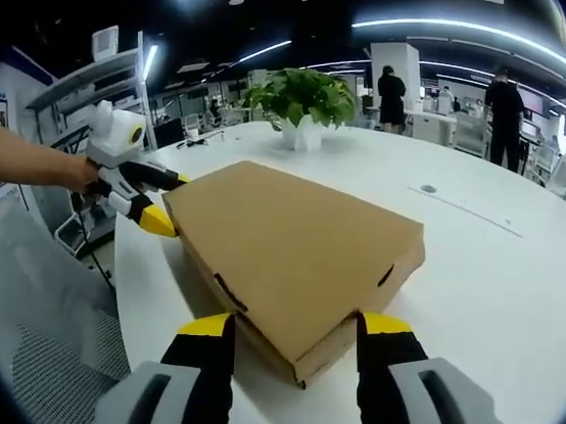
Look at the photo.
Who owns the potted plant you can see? I can't tell from the photo who owns the plant.
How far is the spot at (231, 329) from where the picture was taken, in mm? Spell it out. ninety-six millimetres
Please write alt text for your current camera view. Yellow-tipped grippers around a cardboard box on a white table in a busy office.
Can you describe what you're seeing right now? I see a closed brown cardboard box on a white table between yellow-tipped gripper fingers, with a hand holding another gripper at the left and a leafy plant and people in an office behind.
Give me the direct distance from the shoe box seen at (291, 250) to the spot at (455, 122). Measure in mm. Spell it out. three thousand two hundred ninety-nine millimetres
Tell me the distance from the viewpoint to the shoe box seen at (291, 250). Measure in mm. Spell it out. one hundred forty-two millimetres
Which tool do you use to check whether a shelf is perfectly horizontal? A spirit level
